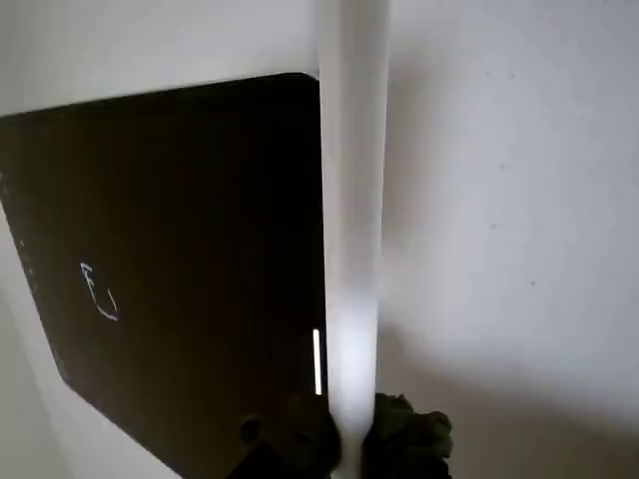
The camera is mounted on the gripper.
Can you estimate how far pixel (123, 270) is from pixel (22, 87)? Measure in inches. Roughly 6.1 inches.
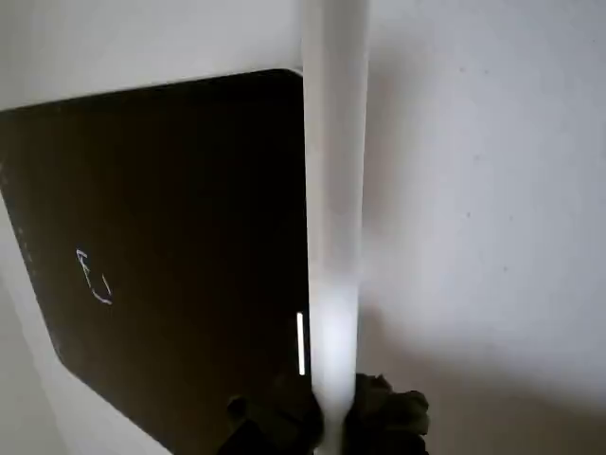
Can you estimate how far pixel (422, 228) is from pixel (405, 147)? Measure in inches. Roughly 1.0 inches.
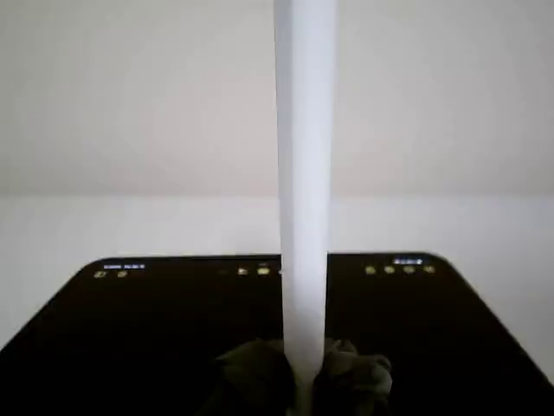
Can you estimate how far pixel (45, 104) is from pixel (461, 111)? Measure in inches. Roughly 13.1 inches.
